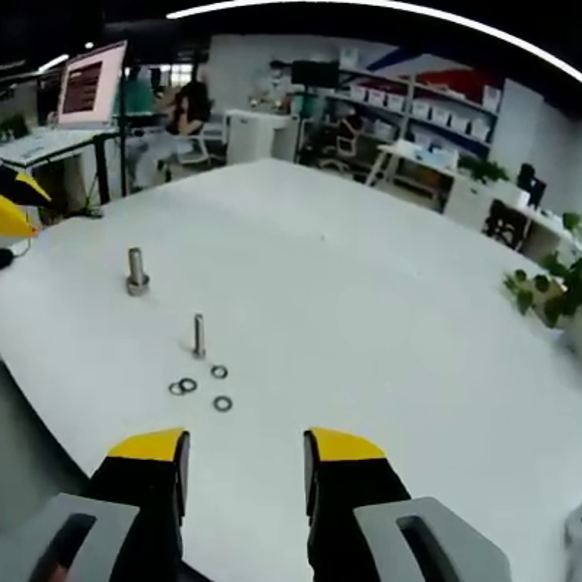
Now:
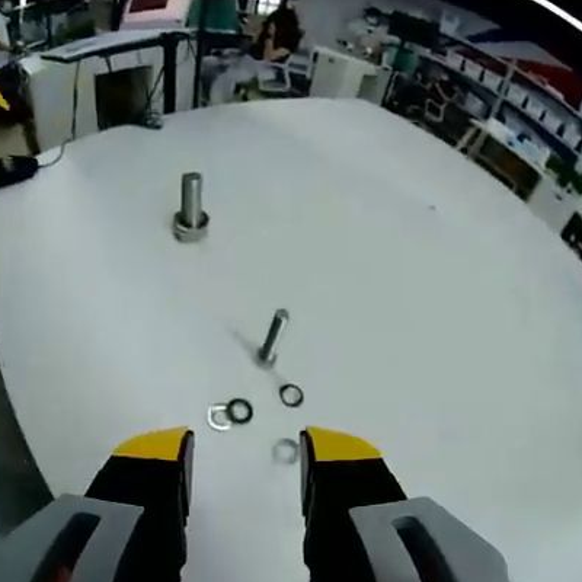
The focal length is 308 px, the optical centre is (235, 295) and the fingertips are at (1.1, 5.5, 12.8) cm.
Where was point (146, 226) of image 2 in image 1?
[104, 290]
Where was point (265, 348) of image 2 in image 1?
[196, 347]
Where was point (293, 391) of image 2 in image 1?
[221, 369]
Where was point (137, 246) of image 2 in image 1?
[103, 303]
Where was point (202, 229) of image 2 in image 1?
[145, 285]
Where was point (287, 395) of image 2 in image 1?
[217, 372]
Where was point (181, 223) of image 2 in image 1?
[131, 283]
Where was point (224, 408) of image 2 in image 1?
[177, 385]
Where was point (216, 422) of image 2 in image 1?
[173, 393]
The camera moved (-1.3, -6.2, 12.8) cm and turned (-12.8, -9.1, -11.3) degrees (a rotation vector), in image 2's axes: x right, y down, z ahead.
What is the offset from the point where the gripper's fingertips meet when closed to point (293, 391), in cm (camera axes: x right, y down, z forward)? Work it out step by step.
Same point in image 1: (221, 369)
Lens distortion: small
Without the rotation = (221, 369) rotated by (12.8, 9.1, 11.3) degrees = (262, 300)
Parallax in y = 300 - 391 = -91 px
Pixels from centre = 300 - 295 = 5 px
Depth = (focal length * move down - pixels from centre * move ahead) / parallax = (308 * (-6.2) - 5 * 12.8) / (-91) = (-1909.6 - 64) / (-91) = -1973.6 / (-91) = 21.7 cm
Right of the camera: about 4.3 cm
Down from the camera: about 7.1 cm
Offset = (right, down, depth) - fingertips = (4.3, 7.1, 21.7) - (1.1, 5.5, 12.8) = (3.2, 1.6, 8.9) cm
Between the fingers? no
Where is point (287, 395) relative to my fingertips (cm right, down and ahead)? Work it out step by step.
Same point in image 1: (217, 372)
Lens distortion: small
Without the rotation = (217, 372) rotated by (12.8, 9.1, 11.3) degrees = (258, 302)
Parallax in y = 302 - 395 = -93 px
Pixels from centre = 302 - 295 = 7 px
Depth = (focal length * move down - pixels from centre * move ahead) / parallax = (308 * (-6.2) - 7 * 12.8) / (-93) = (-1909.6 - 89.6) / (-93) = -1999.2 / (-93) = 21.5 cm
Right of the camera: about 3.8 cm
Down from the camera: about 7.3 cm
Offset = (right, down, depth) - fingertips = (3.8, 7.3, 21.5) - (1.1, 5.5, 12.8) = (2.7, 1.8, 8.7) cm
Between the fingers? no
